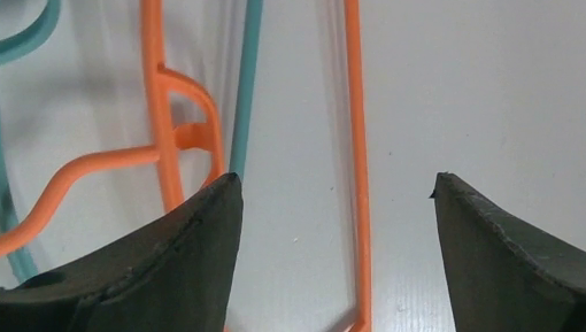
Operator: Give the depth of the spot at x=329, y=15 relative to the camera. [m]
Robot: 0.227 metres
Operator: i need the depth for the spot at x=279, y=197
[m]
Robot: 0.242 metres
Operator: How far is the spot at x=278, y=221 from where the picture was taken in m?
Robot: 0.246 metres
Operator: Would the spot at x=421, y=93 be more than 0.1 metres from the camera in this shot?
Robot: yes
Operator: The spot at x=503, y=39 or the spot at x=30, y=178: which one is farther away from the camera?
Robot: the spot at x=503, y=39
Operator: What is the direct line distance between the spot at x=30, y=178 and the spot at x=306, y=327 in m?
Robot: 0.152 metres
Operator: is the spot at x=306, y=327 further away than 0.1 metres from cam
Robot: yes
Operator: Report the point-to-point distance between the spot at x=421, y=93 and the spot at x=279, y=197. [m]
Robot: 0.094 metres
